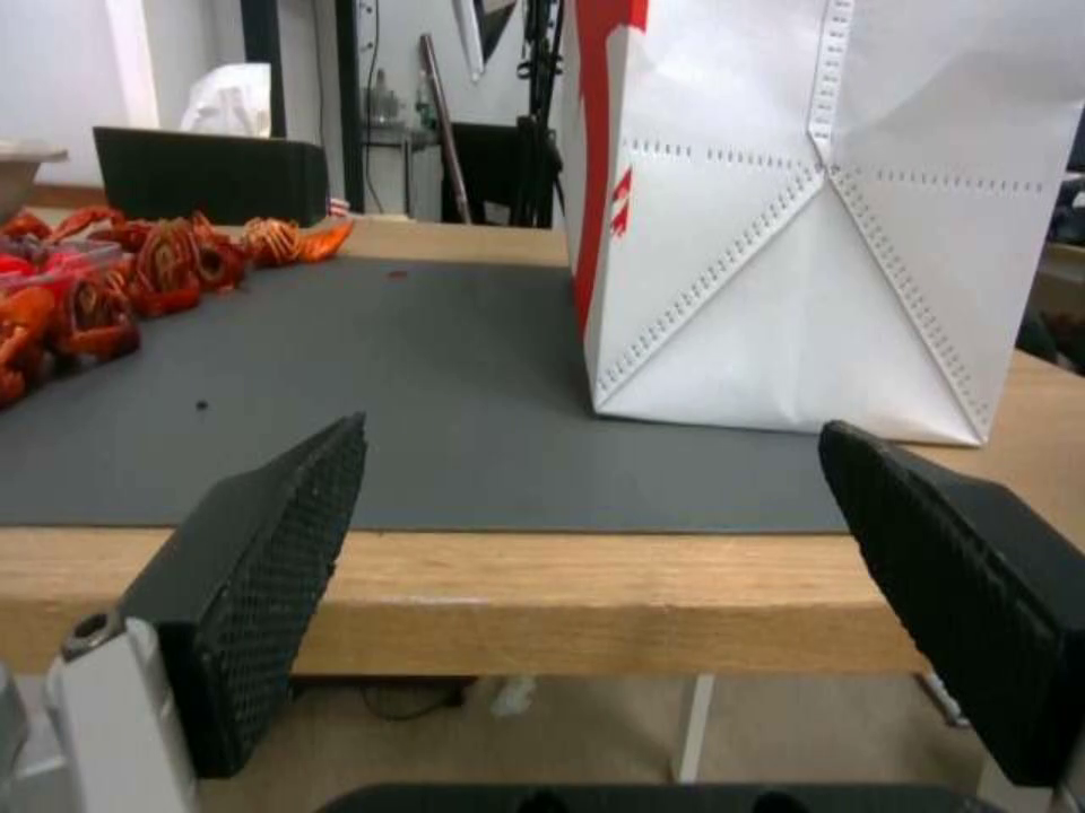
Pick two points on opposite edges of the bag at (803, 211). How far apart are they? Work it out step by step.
Real size ≈ 19.5 cm
Opposite edges: (604, 201), (1048, 224)
Size in the image = √((1048 − 604)² + (224 − 201)²) = 445 px
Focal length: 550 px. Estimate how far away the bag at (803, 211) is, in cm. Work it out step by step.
Distance = focal length × real size / size in the image = 550 × 19.5 / 445 = 24.1 cm
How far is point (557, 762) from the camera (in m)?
1.051
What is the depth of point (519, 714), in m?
1.121
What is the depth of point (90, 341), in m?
0.279
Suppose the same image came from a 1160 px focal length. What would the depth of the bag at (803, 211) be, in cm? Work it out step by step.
Distance = focal length × real size / size in the image = 1160 × 19.5 / 445 = 50.8 cm
